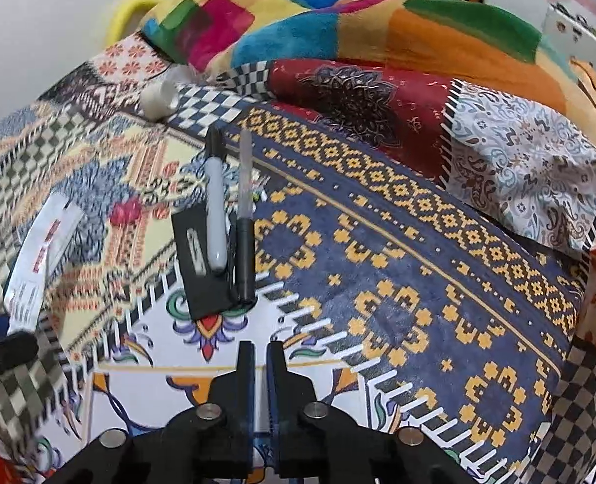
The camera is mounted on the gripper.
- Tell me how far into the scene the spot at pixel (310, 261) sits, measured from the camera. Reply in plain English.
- Measured from the camera, the spot at pixel (310, 261) is 159mm away.
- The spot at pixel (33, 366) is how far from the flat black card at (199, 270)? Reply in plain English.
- Measured point to point, the flat black card at (199, 270) and the spot at pixel (33, 366) are 134mm apart.
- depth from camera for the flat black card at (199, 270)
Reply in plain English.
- The distance from the camera to the flat black card at (199, 270) comes out to 158mm.
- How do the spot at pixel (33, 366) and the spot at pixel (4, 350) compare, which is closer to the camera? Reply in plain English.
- Of the spot at pixel (33, 366) and the spot at pixel (4, 350), the camera is closer to the spot at pixel (4, 350).
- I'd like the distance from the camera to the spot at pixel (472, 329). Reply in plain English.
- Relative to the camera, the spot at pixel (472, 329) sits at a depth of 133mm.
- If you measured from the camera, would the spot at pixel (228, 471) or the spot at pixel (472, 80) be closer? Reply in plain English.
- Of the spot at pixel (228, 471) and the spot at pixel (472, 80), the camera is closer to the spot at pixel (228, 471).
